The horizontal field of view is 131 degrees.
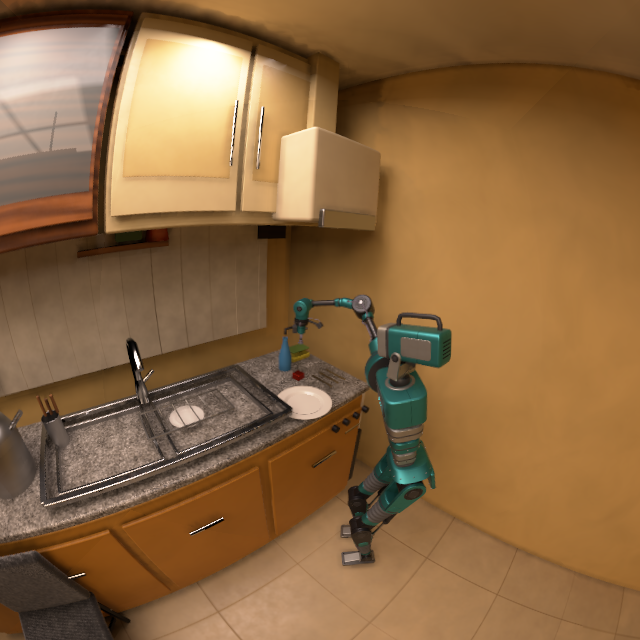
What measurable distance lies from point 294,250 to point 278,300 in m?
0.41

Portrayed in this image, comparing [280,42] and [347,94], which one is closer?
[280,42]

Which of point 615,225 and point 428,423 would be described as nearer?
point 615,225

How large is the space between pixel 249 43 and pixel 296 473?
203.6 centimetres

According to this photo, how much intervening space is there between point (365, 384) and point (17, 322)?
191.0cm

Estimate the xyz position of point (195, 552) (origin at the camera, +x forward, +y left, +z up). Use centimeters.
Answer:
(86.9, 56.1, -104.7)

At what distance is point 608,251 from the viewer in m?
0.69

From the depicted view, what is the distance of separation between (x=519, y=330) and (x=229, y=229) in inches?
66.51

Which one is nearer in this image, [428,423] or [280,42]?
[280,42]

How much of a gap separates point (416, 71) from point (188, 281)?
1.82m

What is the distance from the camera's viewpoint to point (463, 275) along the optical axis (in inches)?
48.82

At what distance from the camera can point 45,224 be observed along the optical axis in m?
0.57

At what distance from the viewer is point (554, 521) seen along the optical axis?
92.4 centimetres

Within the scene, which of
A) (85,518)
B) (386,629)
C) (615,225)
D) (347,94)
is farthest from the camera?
(347,94)

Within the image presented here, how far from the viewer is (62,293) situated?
99.6 cm

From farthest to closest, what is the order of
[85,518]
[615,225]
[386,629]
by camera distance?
[386,629]
[615,225]
[85,518]

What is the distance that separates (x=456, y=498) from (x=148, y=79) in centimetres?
268.6

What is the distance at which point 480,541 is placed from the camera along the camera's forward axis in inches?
48.06

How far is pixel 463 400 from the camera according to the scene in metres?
1.35

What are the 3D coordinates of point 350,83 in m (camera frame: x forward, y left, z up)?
(1.342, -0.195, 1.514)

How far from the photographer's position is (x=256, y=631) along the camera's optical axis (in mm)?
738

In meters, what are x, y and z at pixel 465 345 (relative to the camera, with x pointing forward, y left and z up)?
(1.298, -0.742, -0.130)

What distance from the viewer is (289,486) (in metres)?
1.20
